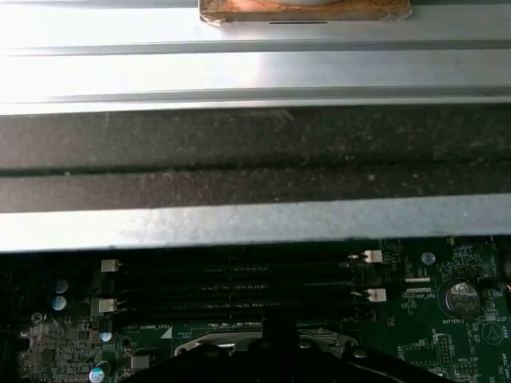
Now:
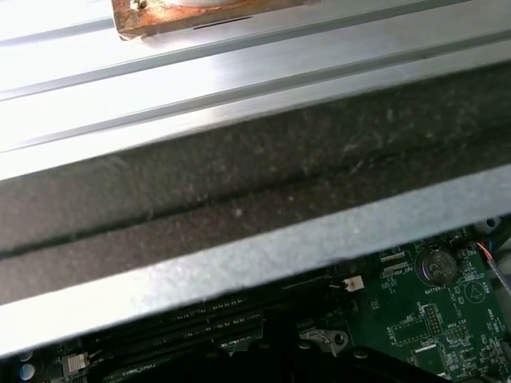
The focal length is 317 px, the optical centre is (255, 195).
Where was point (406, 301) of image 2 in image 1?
[421, 325]
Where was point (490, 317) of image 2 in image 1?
[503, 362]
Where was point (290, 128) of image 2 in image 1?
[428, 118]
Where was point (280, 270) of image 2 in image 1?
[398, 230]
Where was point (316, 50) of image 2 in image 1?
[382, 67]
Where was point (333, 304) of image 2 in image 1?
[350, 310]
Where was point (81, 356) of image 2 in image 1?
[111, 300]
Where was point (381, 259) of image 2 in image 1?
[405, 279]
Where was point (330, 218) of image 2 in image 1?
[445, 198]
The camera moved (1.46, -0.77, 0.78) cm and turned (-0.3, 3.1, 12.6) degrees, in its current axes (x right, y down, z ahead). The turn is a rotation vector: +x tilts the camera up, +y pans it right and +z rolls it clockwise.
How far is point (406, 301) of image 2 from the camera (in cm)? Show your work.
In image 1: (421, 325)
Lens distortion: small
With the camera's turn undone = (421, 325) rotated by (0.3, -3.1, -12.6) degrees = (423, 283)
Disparity in y = 283 - 301 = -18 px
Pixels from centre = 283 - 195 = 88 px
Depth = (focal length * move down - pixels from centre * move ahead) / disparity = (317 * (-0.77) - 88 * 0.78) / (-18) = (-244.09 - 68.64) / (-18) = -312.73 / (-18) = 17.4 cm
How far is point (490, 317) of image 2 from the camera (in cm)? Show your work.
In image 1: (503, 362)
Lens distortion: small
With the camera's turn undone = (503, 362) rotated by (0.3, -3.1, -12.6) degrees = (504, 299)
Disparity in y = 299 - 317 = -18 px
Pixels from centre = 299 - 195 = 104 px
Depth = (focal length * move down - pixels from centre * move ahead) / disparity = (317 * (-0.77) - 104 * 0.78) / (-18) = (-244.09 - 81.12) / (-18) = -325.21 / (-18) = 18.1 cm
